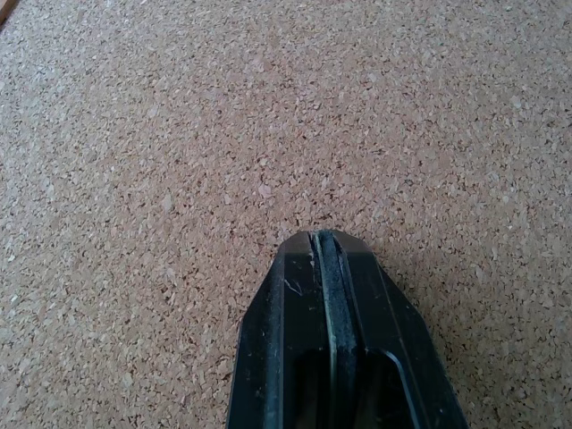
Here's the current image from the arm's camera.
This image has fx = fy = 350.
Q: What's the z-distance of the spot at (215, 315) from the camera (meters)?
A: 0.101 m
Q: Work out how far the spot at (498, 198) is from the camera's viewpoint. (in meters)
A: 0.104 m
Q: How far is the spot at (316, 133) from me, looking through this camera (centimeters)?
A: 11.9 cm
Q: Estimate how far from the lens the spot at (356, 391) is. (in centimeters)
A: 6.2 cm
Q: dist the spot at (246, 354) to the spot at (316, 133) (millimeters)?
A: 79 mm
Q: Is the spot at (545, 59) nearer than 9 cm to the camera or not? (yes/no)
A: No
